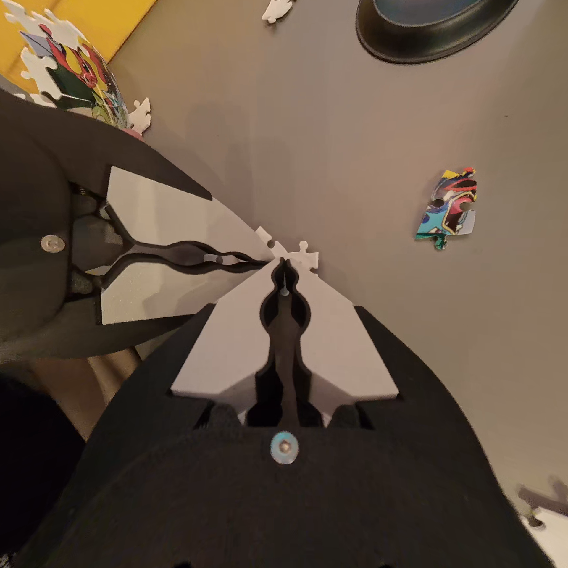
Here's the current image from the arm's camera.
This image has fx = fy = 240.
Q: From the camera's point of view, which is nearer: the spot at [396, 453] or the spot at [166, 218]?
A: The spot at [396, 453], I think.
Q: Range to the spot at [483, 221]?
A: It's 124 mm away.
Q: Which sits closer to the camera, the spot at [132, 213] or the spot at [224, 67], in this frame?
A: I'd say the spot at [132, 213].
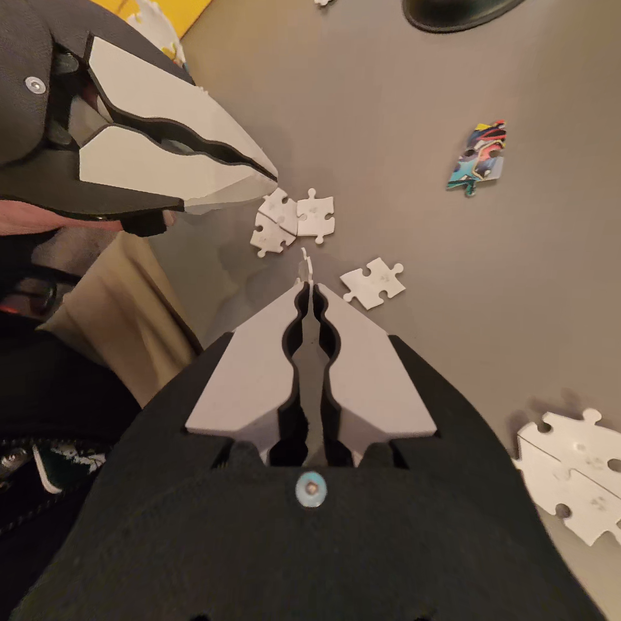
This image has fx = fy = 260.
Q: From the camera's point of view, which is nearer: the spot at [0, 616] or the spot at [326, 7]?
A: The spot at [0, 616], I think.
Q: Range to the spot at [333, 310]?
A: It's 108 mm away.
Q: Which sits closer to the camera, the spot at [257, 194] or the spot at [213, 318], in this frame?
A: I'd say the spot at [257, 194].
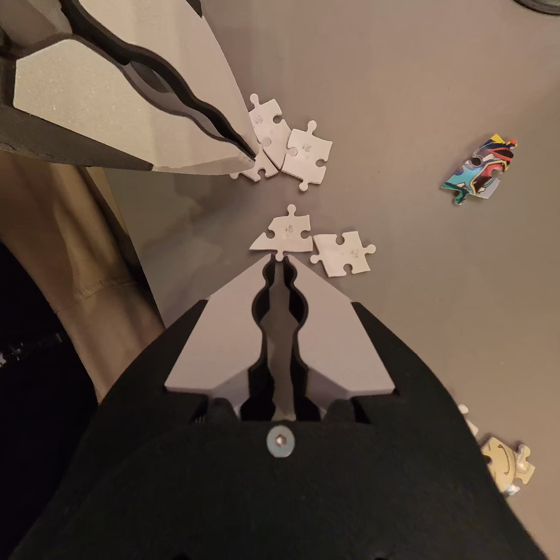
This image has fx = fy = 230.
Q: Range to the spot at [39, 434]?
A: It's 140 mm away.
